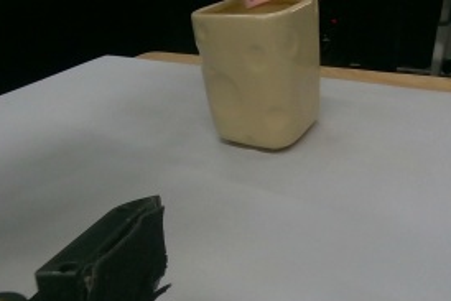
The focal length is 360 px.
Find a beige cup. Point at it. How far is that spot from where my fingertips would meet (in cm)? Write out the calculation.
Where the fingertips would meet: pixel (302, 217), depth ≈ 11.2 cm
Beige cup: pixel (255, 41), depth ≈ 25.1 cm
Forward = object depth − fingertip depth = 25.1 − 11.2 = 13.9 cm
Right of the fingertips ≈ -2.2 cm
Down from the fingertips ≈ -11.6 cm
Total distance = √(forward² + right² + down²) = √(13.9² + (-2.2)² + (-11.6)²) = 18.2 cm
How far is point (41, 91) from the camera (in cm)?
51.3
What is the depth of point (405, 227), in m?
0.224
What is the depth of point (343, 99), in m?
0.388
